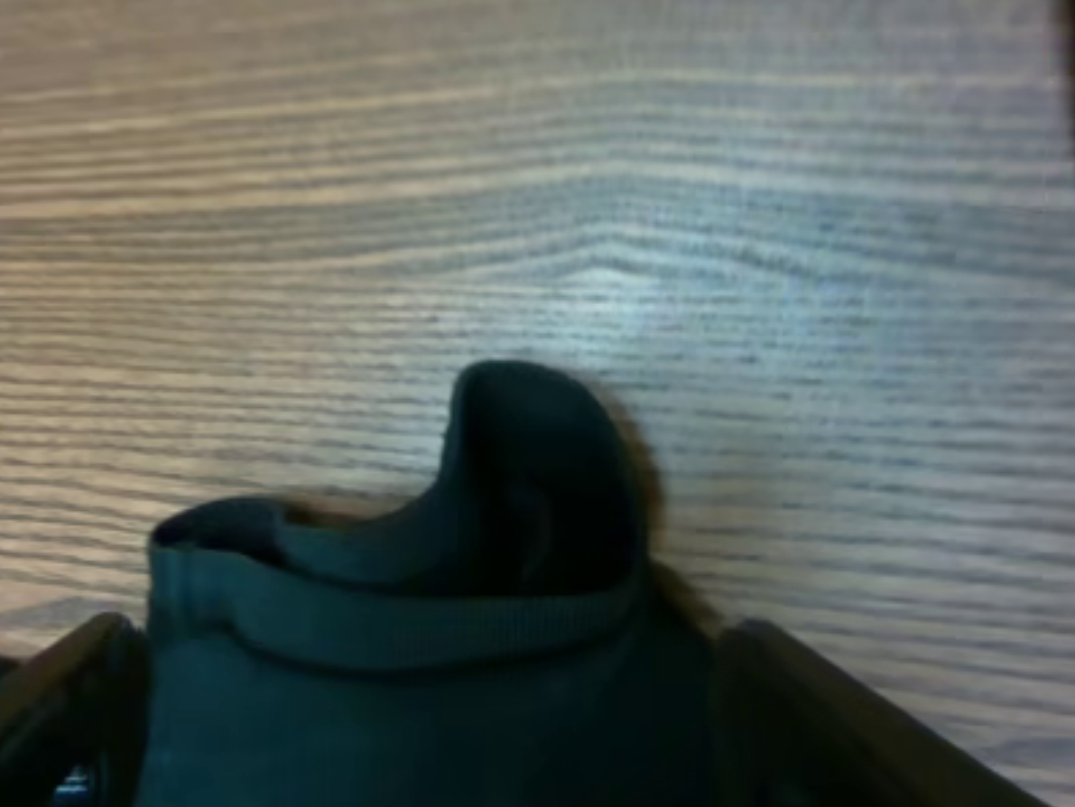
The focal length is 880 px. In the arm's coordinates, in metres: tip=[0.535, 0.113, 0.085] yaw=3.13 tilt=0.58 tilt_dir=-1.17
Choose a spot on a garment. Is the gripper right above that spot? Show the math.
Garment: pixel (431, 662)
Where the gripper would land: (537, 556)
Gap right in the picture ~ -0.021 m
Gap up in the picture ~ -0.020 m
Picture right, in the arm's axes = (cos(yaw), sin(yaw)) = (cos(3.13), sin(3.13)) = (-1.000, 0.012)
Picture up, in the arm's axes = (-sin(yaw), cos(yaw)) = (-0.012, -1.000)
Move = gap right * picture right + gap up * picture up = -0.021 * (-1.000, 0.012) + (-0.020) * (-0.012, -1.000) = (0.021, 0.020) m
Goal = tip + move = (0.535, 0.113) + (0.021, 0.020) = (0.556, 0.133) m
Distance to move = sqrt(0.021**2 + 0.020**2) = 0.029 m
Lined up (within 0.02 m)? 0.029 >= 0.02, so no
